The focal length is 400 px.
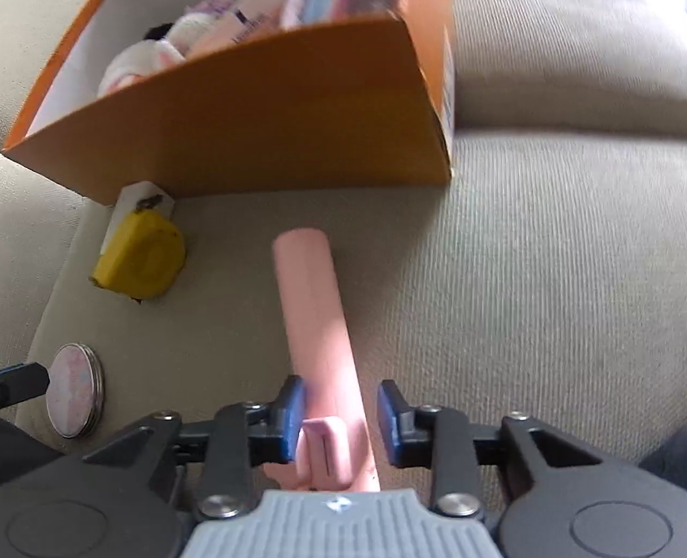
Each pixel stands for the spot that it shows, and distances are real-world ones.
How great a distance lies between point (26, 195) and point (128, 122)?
286 mm

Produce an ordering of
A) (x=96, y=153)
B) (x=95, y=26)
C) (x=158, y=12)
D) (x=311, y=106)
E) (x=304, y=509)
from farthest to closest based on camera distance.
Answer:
(x=158, y=12) > (x=95, y=26) > (x=96, y=153) > (x=311, y=106) > (x=304, y=509)

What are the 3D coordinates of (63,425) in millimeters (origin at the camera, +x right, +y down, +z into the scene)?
(-198, 103, 220)

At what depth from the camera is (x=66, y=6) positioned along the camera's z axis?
1.140 ft

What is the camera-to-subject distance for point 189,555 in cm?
4.3

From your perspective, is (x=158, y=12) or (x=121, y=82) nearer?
(x=121, y=82)

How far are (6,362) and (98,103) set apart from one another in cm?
31.5

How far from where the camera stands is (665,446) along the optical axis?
0.384 feet

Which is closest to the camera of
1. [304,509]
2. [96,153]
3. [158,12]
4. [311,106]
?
[304,509]

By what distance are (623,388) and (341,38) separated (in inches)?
6.76

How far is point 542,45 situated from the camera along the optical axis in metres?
0.202

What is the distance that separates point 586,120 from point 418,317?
0.165 metres

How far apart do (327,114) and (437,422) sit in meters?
0.122

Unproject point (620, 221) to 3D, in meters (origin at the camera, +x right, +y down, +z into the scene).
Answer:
(0.135, -0.029, 0.161)

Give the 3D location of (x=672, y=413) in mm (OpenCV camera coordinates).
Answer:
(142, 57, 122)

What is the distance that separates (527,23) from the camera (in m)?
0.209

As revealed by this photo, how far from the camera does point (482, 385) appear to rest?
0.158m

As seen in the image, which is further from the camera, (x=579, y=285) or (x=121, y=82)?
(x=121, y=82)

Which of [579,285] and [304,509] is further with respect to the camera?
[579,285]

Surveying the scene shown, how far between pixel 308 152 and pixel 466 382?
4.97 inches

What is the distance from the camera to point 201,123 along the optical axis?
16.7cm

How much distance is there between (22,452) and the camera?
0.598 feet

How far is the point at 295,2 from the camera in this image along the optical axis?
0.454ft
